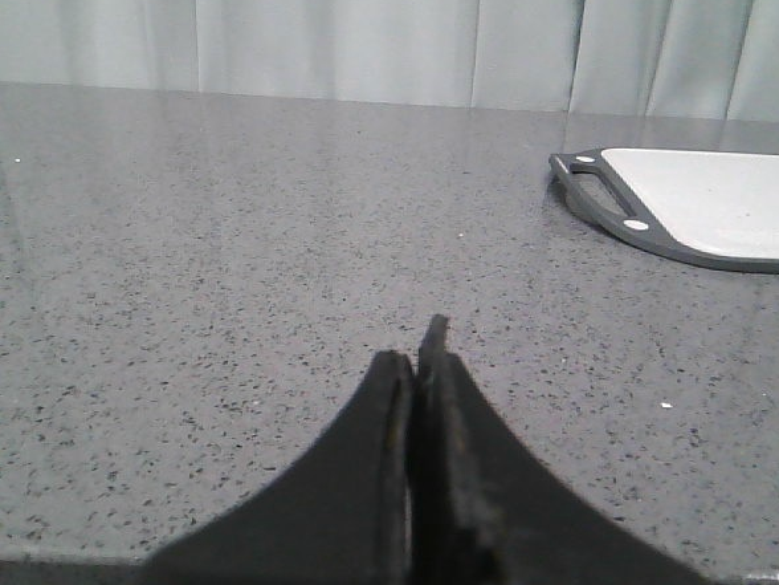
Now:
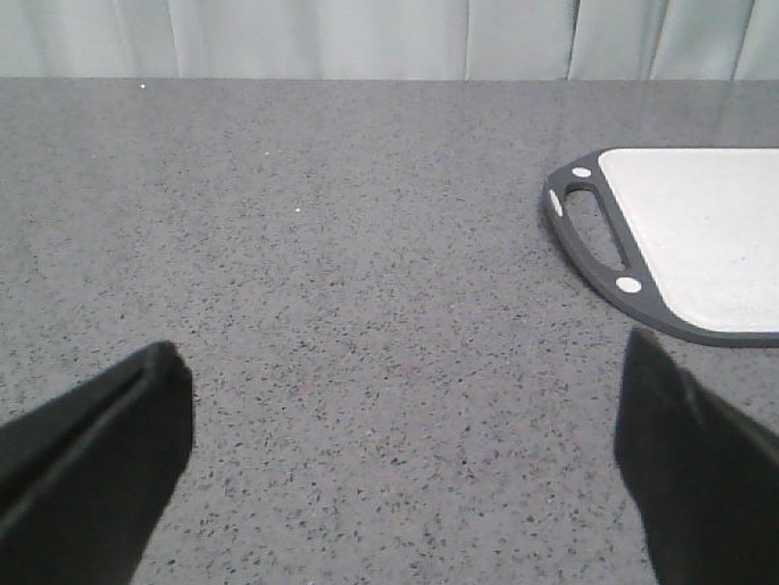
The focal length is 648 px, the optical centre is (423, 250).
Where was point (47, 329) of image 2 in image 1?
[50, 228]
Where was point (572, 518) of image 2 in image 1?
[587, 372]
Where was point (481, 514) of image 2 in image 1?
[491, 364]
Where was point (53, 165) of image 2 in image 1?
[71, 134]
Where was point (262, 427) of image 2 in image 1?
[265, 299]
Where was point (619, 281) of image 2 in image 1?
[626, 222]
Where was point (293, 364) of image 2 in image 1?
[298, 261]
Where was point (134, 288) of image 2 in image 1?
[141, 208]
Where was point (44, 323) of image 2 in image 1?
[47, 224]
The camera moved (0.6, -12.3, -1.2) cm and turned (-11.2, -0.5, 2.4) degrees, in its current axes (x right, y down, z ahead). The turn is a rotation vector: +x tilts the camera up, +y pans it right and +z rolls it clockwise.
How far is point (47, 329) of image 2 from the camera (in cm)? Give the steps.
Match in image 1: (50, 228)
Lens distortion: small
Without the rotation = (50, 228) rotated by (11.2, 0.5, -2.4) degrees = (45, 115)
Shift in y = 115 - 329 = -214 px
Pixels from centre = 115 - 250 = -135 px
Depth = (focal length * move down - pixels from centre * move ahead) / shift = (648 * (-12.3) - (-135) * (-1.2)) / (-214) = (-7970.4 - 162) / (-214) = -8132.4 / (-214) = 38.0 cm
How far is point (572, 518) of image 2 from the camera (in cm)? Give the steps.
Match in image 1: (587, 372)
Lens distortion: small
Without the rotation = (587, 372) rotated by (11.2, 0.5, -2.4) degrees = (593, 237)
Shift in y = 237 - 518 = -281 px
Pixels from centre = 237 - 250 = -13 px
Depth = (focal length * move down - pixels from centre * move ahead) / shift = (648 * (-12.3) - (-13) * (-1.2)) / (-281) = (-7970.4 - 15.6) / (-281) = -7986 / (-281) = 28.4 cm
